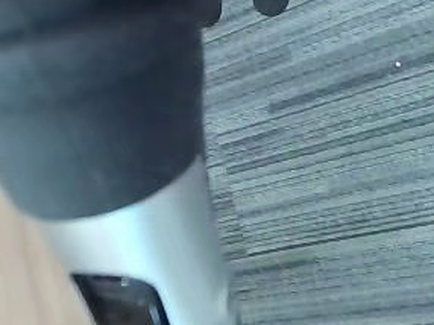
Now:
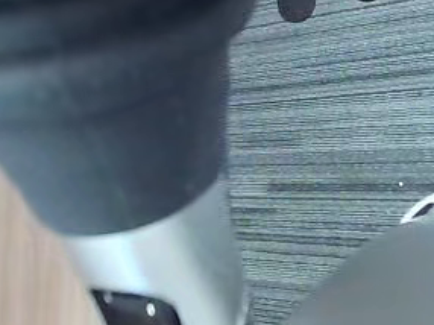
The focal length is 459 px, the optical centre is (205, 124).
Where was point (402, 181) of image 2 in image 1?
[399, 61]
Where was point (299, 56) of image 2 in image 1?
out of view
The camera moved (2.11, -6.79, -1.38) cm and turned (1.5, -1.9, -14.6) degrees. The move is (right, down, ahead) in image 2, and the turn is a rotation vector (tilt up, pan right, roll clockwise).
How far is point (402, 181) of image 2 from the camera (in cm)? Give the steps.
In image 1: (399, 61)
Lens distortion: small
With the camera's turn undone = (399, 61) rotated by (-1.5, 1.9, 14.6) degrees = (425, 126)
Disparity in y = 126 - 181 = -55 px
Pixels from centre = 126 - 124 = 2 px
Depth = (focal length * move down - pixels from centre * move ahead) / disparity = (459 * (-6.79) - 2 * (-1.38)) / (-55) = (-3116.61 - (-2.76)) / (-55) = -3113.85 / (-55) = 56.6 cm
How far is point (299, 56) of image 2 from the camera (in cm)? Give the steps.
In image 1: out of view, so can't triangulate
Depth ≈ 64.4 cm
